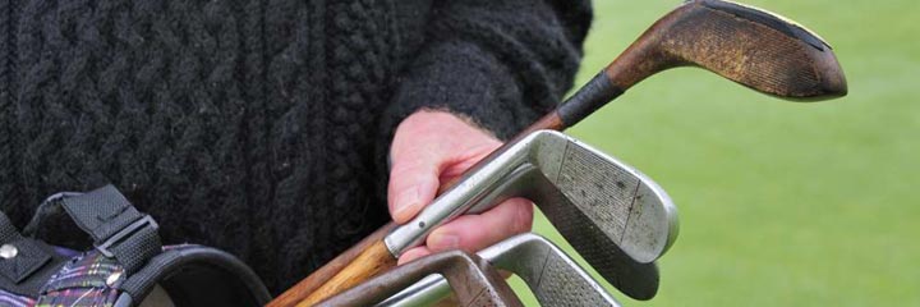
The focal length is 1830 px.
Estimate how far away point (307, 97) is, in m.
1.157
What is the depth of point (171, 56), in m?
1.115
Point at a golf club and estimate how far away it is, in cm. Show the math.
Pixel: (570, 205)
Endpoints: (445, 192), (675, 228)
Size in pixels = √((675 − 445)² + (228 − 192)²) = 233 px
Physical size ≈ 12.8 cm
Distance = focal length × physical size / size in pixels = 1830 × 12.8 / 233 = 100.5 cm
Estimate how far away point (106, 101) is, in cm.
110.4
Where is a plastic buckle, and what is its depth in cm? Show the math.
Pixel: (125, 234)
Endpoints: (97, 250), (152, 218)
Size in pixels = √((152 − 97)² + (250 − 218)²) = 64 px
Physical size ≈ 3.7 cm
Distance = focal length × physical size / size in pixels = 1830 × 3.7 / 64 = 105.8 cm
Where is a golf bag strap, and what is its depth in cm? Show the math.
Pixel: (115, 227)
Endpoints: (72, 196), (155, 255)
Size in pixels = √((155 − 72)² + (255 − 196)²) = 102 px
Physical size ≈ 5.9 cm
Distance = focal length × physical size / size in pixels = 1830 × 5.9 / 102 = 105.9 cm
